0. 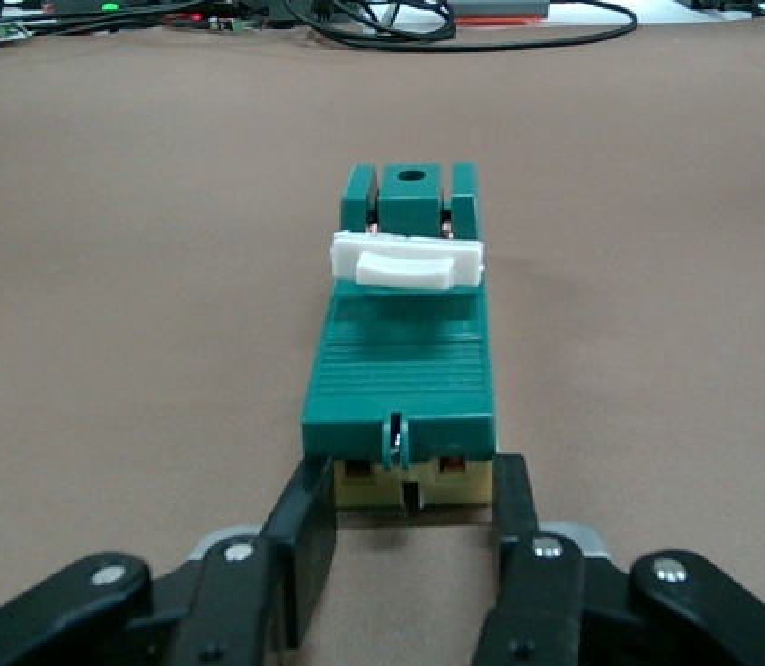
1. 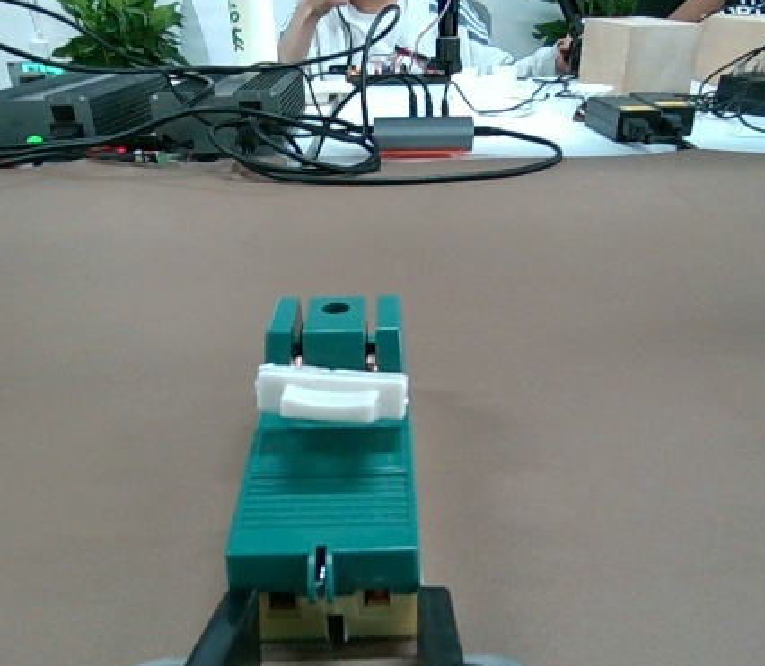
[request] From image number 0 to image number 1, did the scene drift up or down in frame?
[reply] down
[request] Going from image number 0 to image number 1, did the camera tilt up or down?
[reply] up
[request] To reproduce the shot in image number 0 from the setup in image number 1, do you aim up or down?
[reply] down
